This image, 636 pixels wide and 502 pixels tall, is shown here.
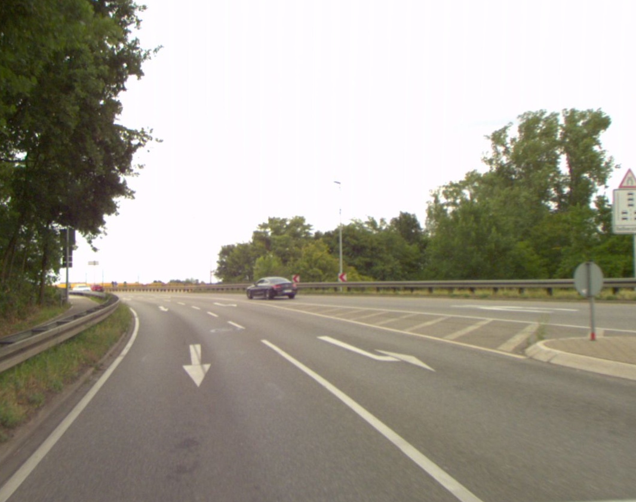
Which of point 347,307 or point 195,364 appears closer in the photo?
point 195,364

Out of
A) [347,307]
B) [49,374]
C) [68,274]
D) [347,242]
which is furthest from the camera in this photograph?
[347,242]

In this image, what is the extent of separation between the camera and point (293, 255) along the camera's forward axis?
5456 cm

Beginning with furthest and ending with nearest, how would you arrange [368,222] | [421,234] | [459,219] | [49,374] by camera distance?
[421,234], [368,222], [459,219], [49,374]

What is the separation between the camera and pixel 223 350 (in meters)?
11.5

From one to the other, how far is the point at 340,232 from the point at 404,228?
20675 millimetres

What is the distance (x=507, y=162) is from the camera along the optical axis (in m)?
84.0

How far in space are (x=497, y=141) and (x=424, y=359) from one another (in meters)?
76.2

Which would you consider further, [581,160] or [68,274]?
[581,160]

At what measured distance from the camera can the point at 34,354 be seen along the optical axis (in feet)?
24.5

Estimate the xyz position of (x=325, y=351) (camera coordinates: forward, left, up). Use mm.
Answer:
(11047, -62, -2023)

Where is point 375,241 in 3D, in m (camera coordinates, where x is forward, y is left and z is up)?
(63.88, -5.89, 0.95)

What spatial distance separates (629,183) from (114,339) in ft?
62.0

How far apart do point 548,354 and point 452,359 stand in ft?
4.77

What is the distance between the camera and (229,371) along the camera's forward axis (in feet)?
29.6

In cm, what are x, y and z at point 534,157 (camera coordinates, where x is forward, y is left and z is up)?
(7532, -2584, 1130)

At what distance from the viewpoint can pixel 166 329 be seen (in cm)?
1719

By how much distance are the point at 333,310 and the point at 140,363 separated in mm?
12452

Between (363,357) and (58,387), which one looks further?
(363,357)

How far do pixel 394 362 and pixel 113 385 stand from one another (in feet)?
15.7

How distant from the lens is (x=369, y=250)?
62973mm

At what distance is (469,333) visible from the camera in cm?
1369

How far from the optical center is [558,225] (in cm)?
6907
